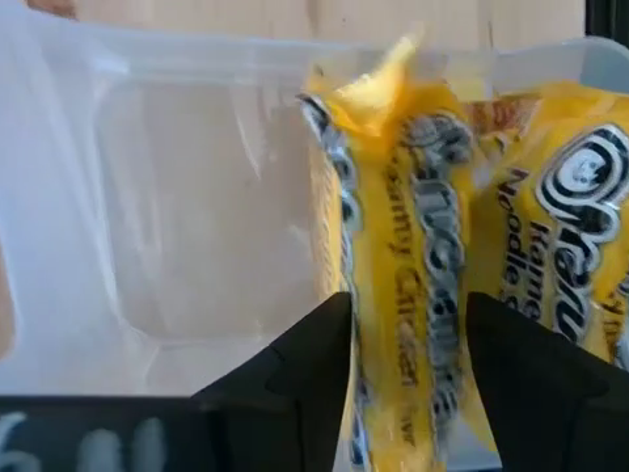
* **the yellow crinkly noodle packet near (400, 262) sideways distance from gripper:** 5 mm left
